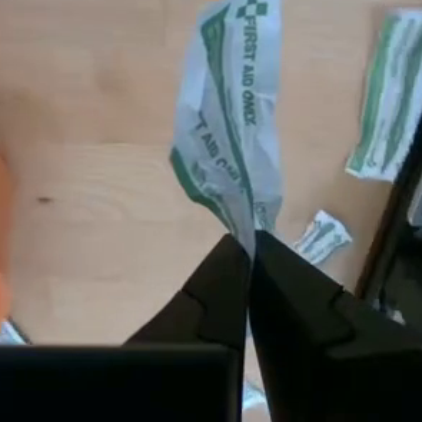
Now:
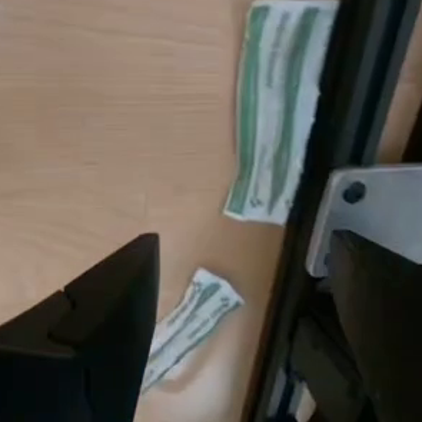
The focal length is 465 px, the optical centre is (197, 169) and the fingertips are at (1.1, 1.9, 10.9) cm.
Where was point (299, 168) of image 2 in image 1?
[410, 139]
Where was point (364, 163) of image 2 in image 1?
out of view
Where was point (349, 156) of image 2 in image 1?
out of view
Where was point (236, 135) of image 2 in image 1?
[362, 111]
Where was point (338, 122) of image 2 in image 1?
out of view
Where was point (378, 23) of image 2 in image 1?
out of view
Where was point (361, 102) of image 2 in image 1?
out of view
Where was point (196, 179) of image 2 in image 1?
[327, 142]
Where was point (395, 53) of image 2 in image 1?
out of view
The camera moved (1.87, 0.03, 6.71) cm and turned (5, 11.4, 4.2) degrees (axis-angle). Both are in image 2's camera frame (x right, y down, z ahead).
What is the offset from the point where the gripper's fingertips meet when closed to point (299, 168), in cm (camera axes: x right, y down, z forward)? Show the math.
In image 1: (410, 139)
Lens distortion: small
With the camera's turn undone = (410, 139) rotated by (-5, -11.4, -4.2) degrees = (305, 169)
Shift in x = 305 − 299 = 6 px, too small to triangulate
Depth by eye ≈ 18.7 cm
Right of the camera = (x − centre x) × depth ÷ focal length = (299 − 197) × 18.7 ÷ 465 = 4.1 cm
Down from the camera = (y − centre y) × depth ÷ focal length = (168 − 169) × 18.7 ÷ 465 = 0.0 cm
Offset = (right, down, depth) − fingertips = (4.1, 0.0, 18.7) − (1.1, 1.9, 10.9) = (3.0, -1.9, 7.8) cm
Between the fingers? no
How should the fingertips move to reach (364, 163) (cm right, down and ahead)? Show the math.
In image 1: out of view, so can't triangulate
Depth by eye ≈ 18.2 cm
Right of the camera = (x − centre x) × depth ÷ focal length = (364 − 197) × 18.2 ÷ 465 = 6.5 cm
Down from the camera = (y − centre y) × depth ÷ focal length = (163 − 169) × 18.2 ÷ 465 = -0.2 cm
Offset = (right, down, depth) − fingertips = (6.5, -0.2, 18.2) − (1.1, 1.9, 10.9) = (5.4, -2.1, 7.3) cm
Between the fingers? no
